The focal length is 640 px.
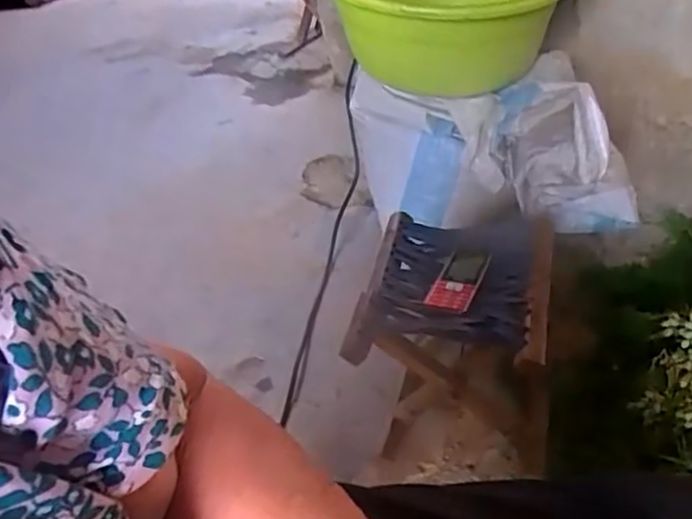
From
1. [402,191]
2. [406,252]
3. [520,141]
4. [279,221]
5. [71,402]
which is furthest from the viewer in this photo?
[279,221]

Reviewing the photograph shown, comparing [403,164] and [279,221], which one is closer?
[403,164]

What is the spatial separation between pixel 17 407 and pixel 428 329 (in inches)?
21.84

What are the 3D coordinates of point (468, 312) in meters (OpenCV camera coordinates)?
(0.148, 0.063, 0.741)

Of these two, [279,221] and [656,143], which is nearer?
[656,143]

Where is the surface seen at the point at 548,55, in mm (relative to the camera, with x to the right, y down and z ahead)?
(354, -354, 1070)

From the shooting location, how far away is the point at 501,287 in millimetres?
766

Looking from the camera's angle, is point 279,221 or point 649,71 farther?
point 279,221

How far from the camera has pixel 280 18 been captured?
2.396m

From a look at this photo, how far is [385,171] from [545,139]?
0.344 metres

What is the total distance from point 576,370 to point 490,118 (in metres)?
0.413

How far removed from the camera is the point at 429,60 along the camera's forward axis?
1008 millimetres

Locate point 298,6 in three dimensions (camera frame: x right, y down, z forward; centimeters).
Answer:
(-15.3, -91.9, 241.3)

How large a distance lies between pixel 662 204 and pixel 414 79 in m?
0.518

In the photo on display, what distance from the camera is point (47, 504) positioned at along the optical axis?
223mm

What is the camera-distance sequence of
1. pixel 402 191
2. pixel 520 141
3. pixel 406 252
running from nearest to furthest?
pixel 406 252, pixel 520 141, pixel 402 191

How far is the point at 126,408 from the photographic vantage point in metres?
0.250

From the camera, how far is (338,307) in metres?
1.121

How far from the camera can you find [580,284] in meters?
1.064

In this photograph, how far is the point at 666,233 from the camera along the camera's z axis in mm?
1104

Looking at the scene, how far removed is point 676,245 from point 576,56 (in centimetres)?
39.9

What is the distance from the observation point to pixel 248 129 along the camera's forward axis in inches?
69.09

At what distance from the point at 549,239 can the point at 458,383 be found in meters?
0.223
